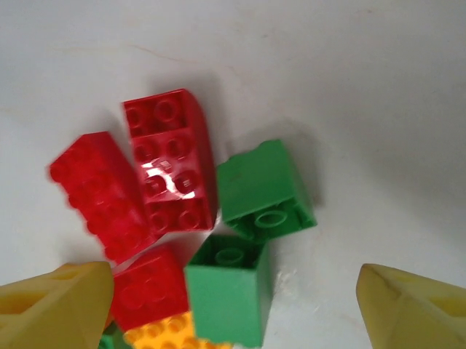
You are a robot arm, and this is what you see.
Horizontal move in the image needed to bring the green brick at [266, 205] to the red plastic building brick at [169, 132]: left.
Sliding the red plastic building brick at [169, 132] over to the green brick at [266, 205] would move it in the image in this vertical direction: down.
